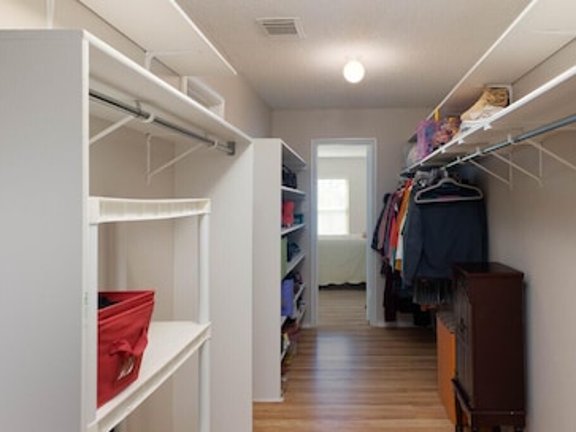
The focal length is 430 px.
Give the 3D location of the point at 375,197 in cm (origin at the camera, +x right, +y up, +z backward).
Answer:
(96, 20, -454)

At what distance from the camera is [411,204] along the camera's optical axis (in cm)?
282

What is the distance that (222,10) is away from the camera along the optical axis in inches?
84.3

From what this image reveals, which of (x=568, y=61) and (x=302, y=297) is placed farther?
(x=302, y=297)

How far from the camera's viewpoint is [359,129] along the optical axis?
455 cm

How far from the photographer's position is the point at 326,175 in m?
7.92

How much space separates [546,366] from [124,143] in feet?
6.81

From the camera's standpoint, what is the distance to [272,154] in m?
3.00

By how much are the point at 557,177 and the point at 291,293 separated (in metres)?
2.32

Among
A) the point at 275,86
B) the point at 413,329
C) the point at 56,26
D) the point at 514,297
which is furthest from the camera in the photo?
the point at 413,329

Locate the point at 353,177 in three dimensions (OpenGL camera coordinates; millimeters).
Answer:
(1247, 726, -7845)

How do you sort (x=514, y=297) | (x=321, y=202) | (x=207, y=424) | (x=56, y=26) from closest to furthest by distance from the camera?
1. (x=56, y=26)
2. (x=207, y=424)
3. (x=514, y=297)
4. (x=321, y=202)

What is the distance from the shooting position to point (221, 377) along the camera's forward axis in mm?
2188

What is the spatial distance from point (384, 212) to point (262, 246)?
5.43ft

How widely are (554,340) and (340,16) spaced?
1857 mm

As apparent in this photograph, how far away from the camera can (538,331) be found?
1.98 meters

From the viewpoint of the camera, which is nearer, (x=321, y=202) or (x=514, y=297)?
(x=514, y=297)

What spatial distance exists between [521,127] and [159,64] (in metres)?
1.63

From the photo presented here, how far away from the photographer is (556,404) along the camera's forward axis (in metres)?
1.82

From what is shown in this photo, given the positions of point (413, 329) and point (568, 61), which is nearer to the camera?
point (568, 61)

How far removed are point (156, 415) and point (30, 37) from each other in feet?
5.67

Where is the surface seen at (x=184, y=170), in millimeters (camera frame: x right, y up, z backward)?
(-480, 222, -2159)

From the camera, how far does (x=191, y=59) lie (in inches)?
77.8
